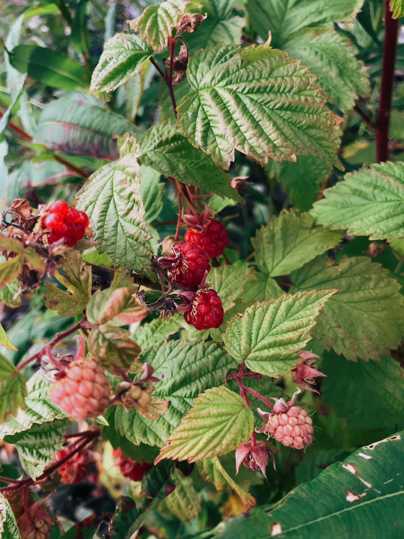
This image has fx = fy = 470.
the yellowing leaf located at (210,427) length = 0.034 meters
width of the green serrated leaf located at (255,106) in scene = 0.048 meters
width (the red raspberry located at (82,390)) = 0.015 meters
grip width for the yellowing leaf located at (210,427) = 0.019 meters
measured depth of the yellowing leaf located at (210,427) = 0.149 meters
